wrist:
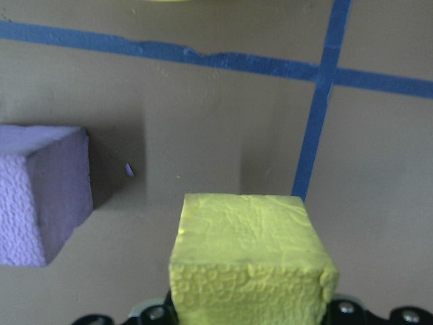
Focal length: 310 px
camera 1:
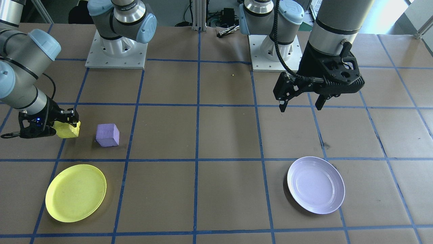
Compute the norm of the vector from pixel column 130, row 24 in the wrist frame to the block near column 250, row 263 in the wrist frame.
5.8 inches

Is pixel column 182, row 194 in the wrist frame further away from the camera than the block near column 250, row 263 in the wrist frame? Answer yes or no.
yes

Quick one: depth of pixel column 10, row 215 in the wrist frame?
5.8 inches

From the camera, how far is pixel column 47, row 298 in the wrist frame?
9.4 inches

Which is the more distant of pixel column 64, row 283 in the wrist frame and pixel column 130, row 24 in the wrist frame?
pixel column 64, row 283 in the wrist frame

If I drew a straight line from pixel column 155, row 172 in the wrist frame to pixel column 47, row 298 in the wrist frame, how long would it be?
5.4 inches

